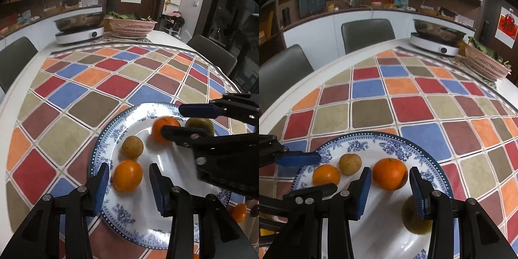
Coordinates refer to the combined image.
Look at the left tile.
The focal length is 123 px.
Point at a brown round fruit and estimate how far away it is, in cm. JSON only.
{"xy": [132, 147], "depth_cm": 14.3}
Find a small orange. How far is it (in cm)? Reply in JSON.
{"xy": [128, 176], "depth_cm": 12.1}
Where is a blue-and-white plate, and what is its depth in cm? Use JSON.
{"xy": [142, 235], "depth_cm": 10.2}
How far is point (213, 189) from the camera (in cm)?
13.7
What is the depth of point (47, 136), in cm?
16.5
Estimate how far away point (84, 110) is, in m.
0.196
